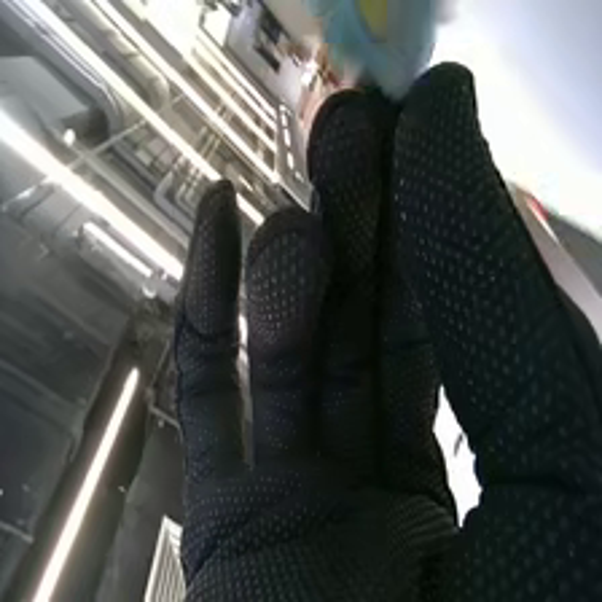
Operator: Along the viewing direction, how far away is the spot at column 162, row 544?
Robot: Approx. 2018 millimeters.
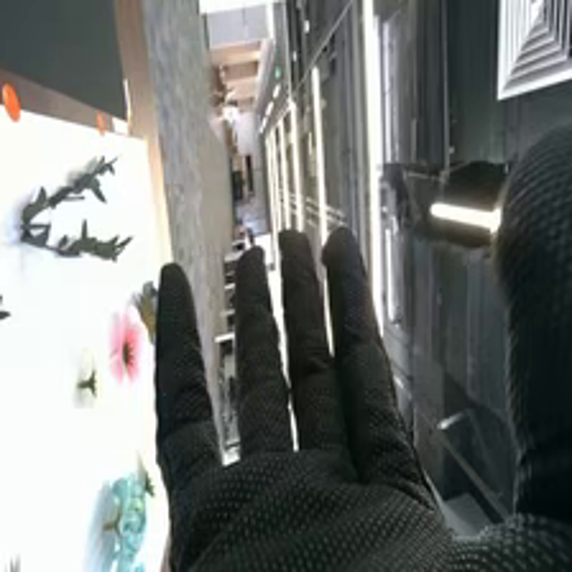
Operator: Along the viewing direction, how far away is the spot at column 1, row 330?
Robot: Approx. 177 millimeters.
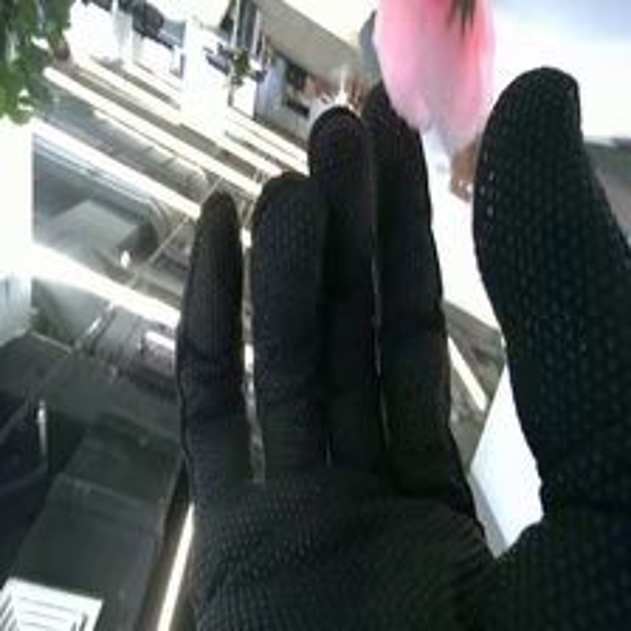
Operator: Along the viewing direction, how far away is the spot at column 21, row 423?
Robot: Approx. 2537 millimeters.
